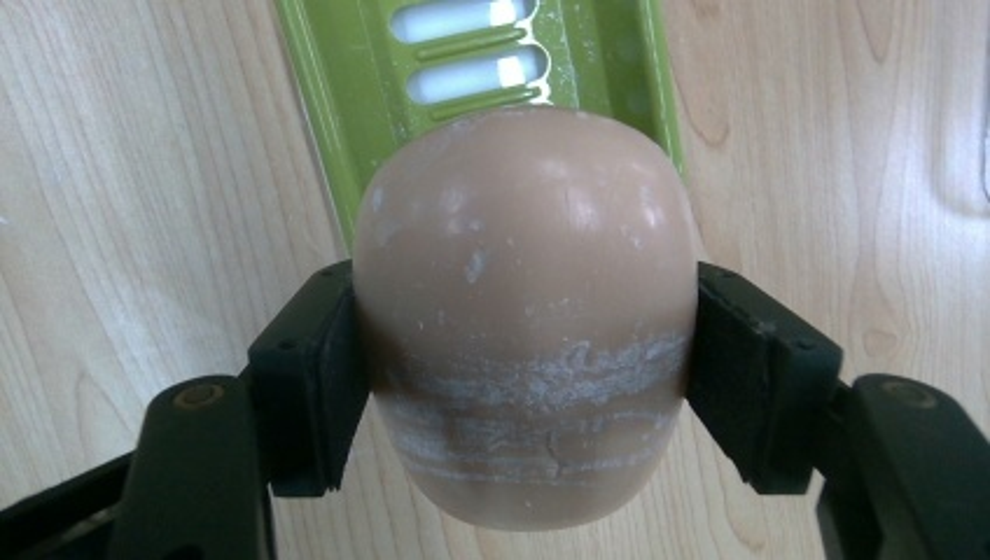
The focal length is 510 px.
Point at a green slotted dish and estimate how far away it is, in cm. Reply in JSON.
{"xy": [339, 94], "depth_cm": 13.1}
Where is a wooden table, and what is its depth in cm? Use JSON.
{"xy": [129, 176], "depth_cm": 15.0}
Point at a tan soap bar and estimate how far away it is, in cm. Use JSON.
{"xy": [526, 304], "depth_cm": 6.5}
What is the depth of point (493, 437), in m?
0.074
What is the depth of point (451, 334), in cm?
6.8
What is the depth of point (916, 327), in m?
0.191
